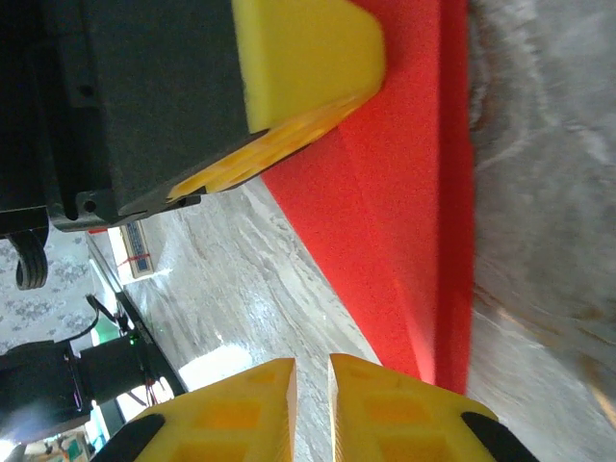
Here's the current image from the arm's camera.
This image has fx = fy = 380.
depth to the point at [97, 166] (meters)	0.093
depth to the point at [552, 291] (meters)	0.089
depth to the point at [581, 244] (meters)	0.082
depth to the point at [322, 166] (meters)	0.136
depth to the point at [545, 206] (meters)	0.086
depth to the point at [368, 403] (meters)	0.068
